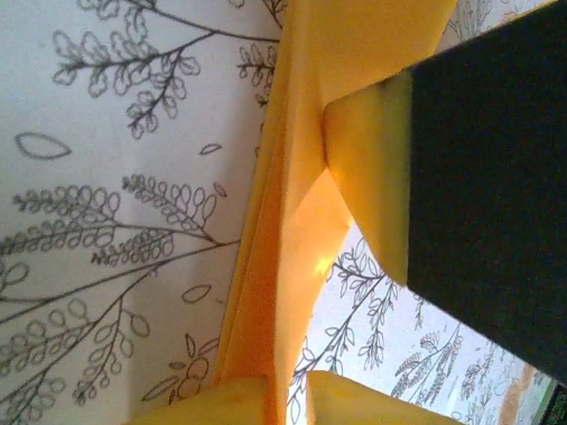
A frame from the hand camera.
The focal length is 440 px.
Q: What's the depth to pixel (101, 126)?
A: 2.6in
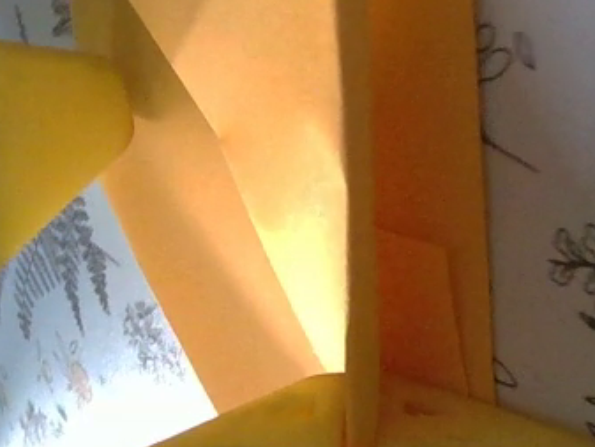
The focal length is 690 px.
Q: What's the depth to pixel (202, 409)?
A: 5.5in
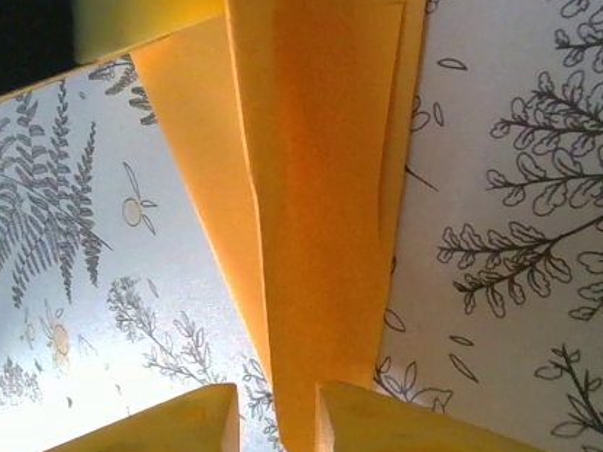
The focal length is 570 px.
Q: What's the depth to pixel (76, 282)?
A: 7.1in
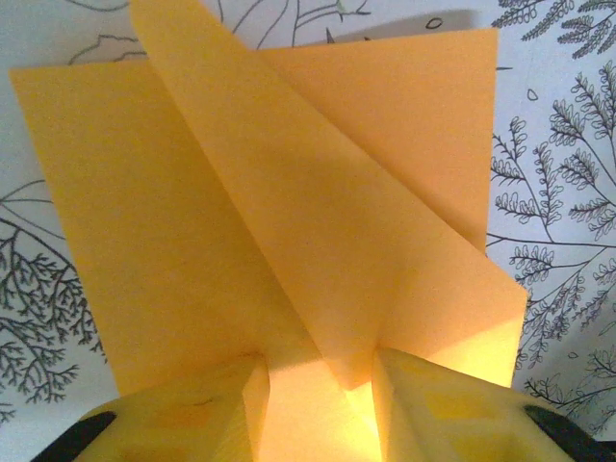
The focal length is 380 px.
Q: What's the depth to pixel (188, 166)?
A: 2.9in
